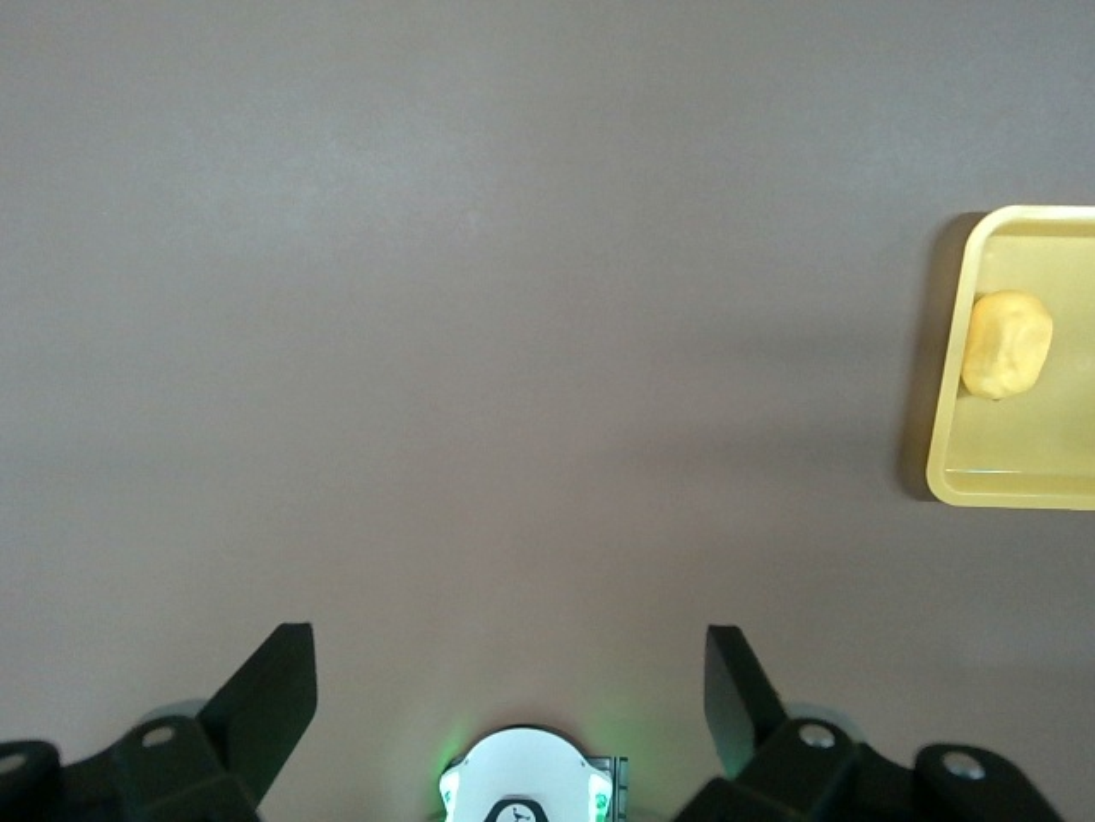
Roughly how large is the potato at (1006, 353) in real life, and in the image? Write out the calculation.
True size ≈ 8.9 cm
Endpoints: (999, 398), (1017, 291)
Apparent size = √((1017 - 999)² + (398 - 291)²) = 109 px
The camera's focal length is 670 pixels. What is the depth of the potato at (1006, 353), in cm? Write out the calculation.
Depth = focal length · true size / apparent size = 670 · 8.9 / 109 = 54.7 cm
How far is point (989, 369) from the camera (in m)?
0.554
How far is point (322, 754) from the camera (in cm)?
73.2
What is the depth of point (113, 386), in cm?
63.6
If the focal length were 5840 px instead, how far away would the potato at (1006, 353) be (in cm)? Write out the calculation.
Depth = focal length · true size / apparent size = 5840 · 8.9 / 109 = 476.8 cm
